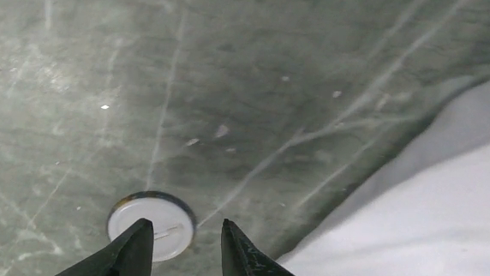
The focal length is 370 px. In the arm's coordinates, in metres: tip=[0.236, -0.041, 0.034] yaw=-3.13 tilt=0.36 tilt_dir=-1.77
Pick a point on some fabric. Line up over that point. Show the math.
Fabric: at (448, 231)
Going straight down, the gripper lands at: (184, 189)
Offset right in the picture ≈ 0.130 m
Offset up in the picture ≈ -0.021 m
Picture right, in the arm's axes = (cos(yaw), sin(yaw)) = (cos(-3.13), sin(-3.13)) = (-1.000, -0.012)
Picture up, in the arm's axes = (-sin(yaw), cos(yaw)) = (0.012, -1.000)
Move = offset right * picture right + offset up * picture up = 0.130 * (-1.000, -0.012) + (-0.021) * (0.012, -1.000) = (-0.130, 0.019) m
New position = tip + move = (0.236, -0.041) + (-0.130, 0.019) = (0.106, -0.022) m
Length of the move = sqrt((-0.130)^2 + 0.019^2) = 0.131 m
Already lined up (within 0.02 m)? 0.131 >= 0.02, so no
